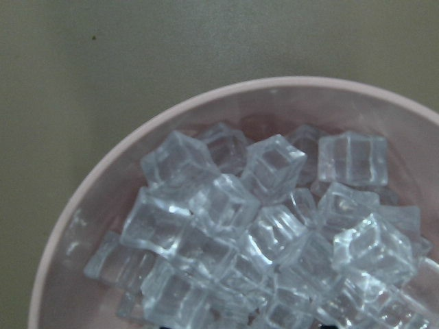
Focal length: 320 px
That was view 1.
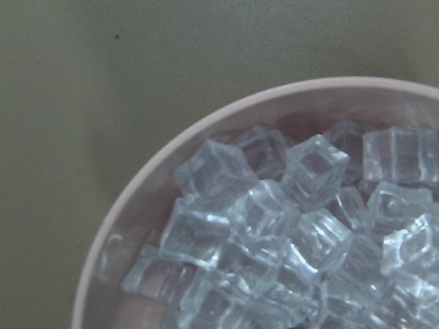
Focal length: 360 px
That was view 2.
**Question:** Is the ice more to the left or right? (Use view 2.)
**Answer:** right

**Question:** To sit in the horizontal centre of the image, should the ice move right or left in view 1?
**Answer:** left

